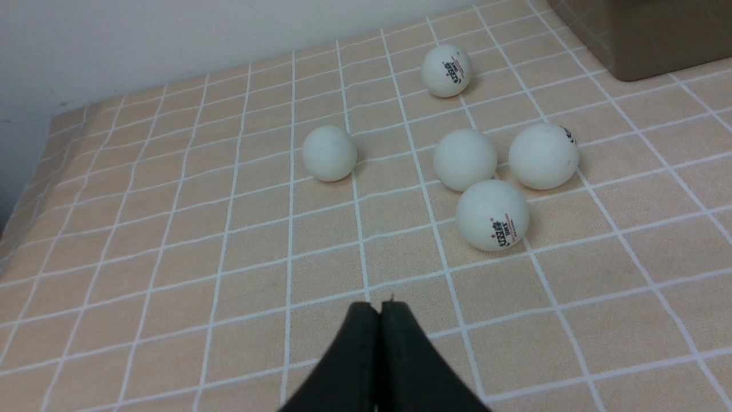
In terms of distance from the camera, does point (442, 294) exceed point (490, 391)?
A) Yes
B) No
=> A) Yes
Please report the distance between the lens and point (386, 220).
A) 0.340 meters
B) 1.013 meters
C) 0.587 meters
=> A) 0.340 meters
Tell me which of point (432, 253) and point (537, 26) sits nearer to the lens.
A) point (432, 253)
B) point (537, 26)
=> A) point (432, 253)
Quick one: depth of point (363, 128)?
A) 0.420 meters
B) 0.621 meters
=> A) 0.420 meters
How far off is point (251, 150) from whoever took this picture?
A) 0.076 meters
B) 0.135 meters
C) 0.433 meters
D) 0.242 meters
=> C) 0.433 meters
